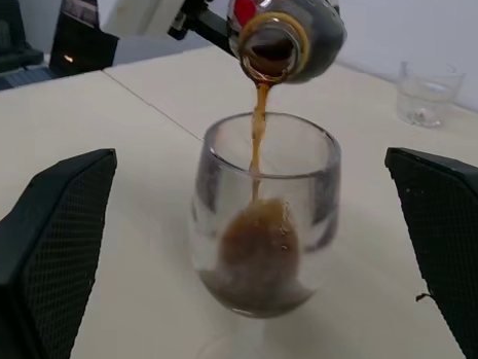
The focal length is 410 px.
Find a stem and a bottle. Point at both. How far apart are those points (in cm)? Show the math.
Stem: at (249, 340), depth ≈ 27.7 cm
Bottle: at (288, 34), depth ≈ 16.3 cm
Gap in the image plane ≈ 18.5 cm
Depth gap = 27.7 - 16.3 = 11.4 cm
Distance = sqrt(gap in the image plane^2 + depth gap^2) = sqrt(18.5^2 + 11.4^2) = 21.7 cm
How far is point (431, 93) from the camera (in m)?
0.542
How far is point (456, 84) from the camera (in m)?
0.539
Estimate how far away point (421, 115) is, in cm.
55.1
